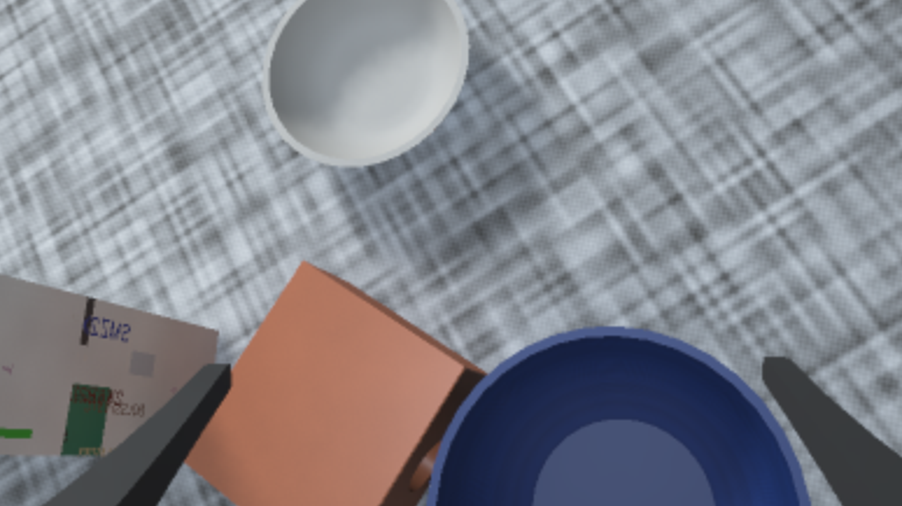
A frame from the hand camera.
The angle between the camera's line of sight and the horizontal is 69°.
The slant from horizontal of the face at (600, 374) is 52°.
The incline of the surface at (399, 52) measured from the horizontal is 0°.
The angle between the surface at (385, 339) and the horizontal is 0°.
